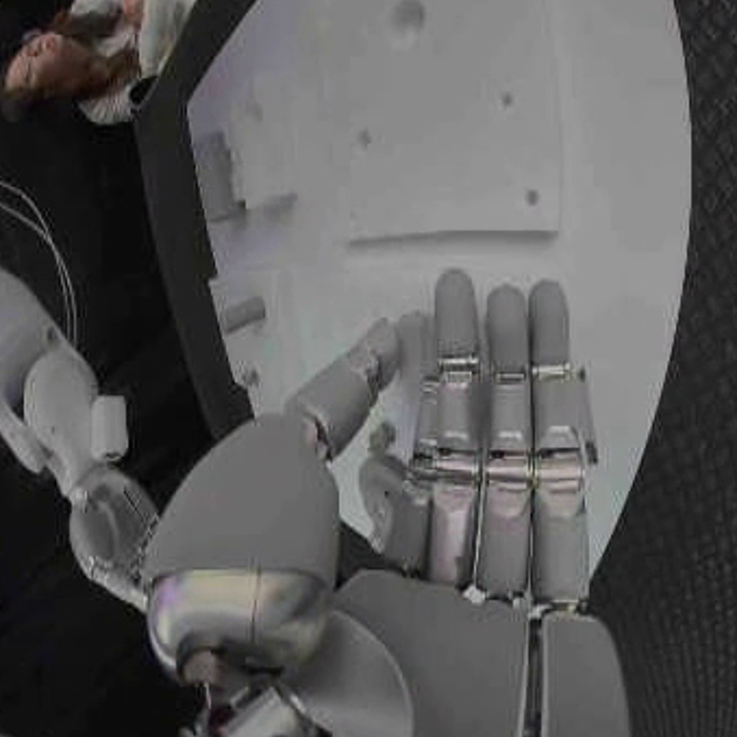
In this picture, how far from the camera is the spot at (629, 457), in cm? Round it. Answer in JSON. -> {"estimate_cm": 10}
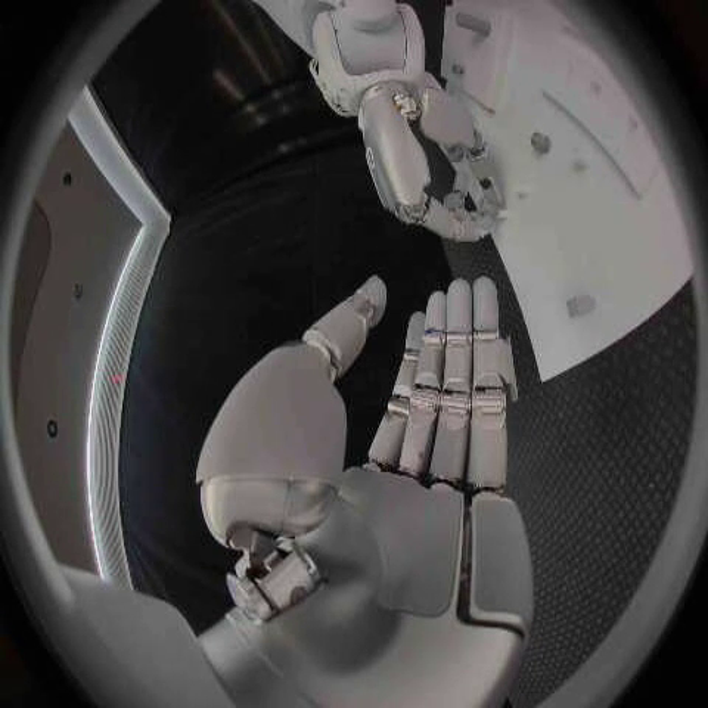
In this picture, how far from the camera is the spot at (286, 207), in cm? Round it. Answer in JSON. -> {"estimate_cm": 91}
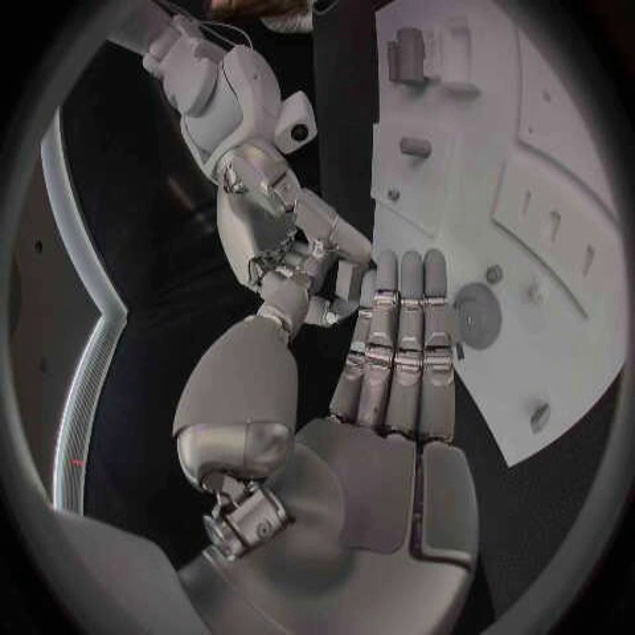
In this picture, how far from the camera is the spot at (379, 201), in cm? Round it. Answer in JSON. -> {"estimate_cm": 28}
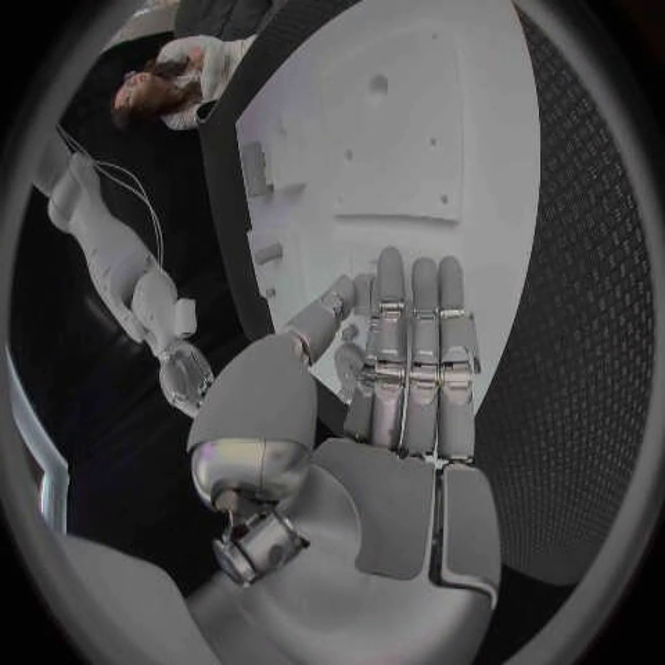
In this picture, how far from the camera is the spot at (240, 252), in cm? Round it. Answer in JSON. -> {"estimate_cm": 39}
